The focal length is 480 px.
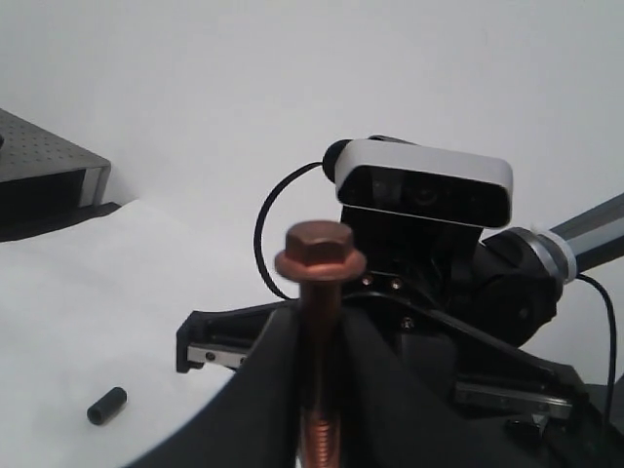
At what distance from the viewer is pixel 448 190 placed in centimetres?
18.8

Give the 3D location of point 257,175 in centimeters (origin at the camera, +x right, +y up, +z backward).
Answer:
(-9.1, 6.4, -80.1)

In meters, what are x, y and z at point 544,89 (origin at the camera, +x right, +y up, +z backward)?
(0.322, 0.173, -0.675)

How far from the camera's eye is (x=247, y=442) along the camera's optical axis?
6.5 cm

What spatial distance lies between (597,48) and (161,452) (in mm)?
753

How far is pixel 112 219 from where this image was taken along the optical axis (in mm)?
778

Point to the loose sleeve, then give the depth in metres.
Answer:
(106, 406), 0.422 metres

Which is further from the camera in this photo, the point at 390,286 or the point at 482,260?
the point at 482,260

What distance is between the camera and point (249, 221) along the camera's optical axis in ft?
2.70

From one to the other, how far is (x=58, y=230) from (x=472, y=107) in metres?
0.62

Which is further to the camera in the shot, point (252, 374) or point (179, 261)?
point (179, 261)

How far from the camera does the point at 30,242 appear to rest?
2.075 ft

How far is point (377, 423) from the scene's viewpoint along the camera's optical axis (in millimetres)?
70

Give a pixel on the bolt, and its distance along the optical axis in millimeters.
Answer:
(318, 292), 98 millimeters

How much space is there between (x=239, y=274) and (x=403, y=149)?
61.0 centimetres

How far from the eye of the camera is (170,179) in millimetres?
845

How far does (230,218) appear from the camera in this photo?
2.728 ft

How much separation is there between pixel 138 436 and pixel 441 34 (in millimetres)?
620

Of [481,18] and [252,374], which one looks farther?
[481,18]
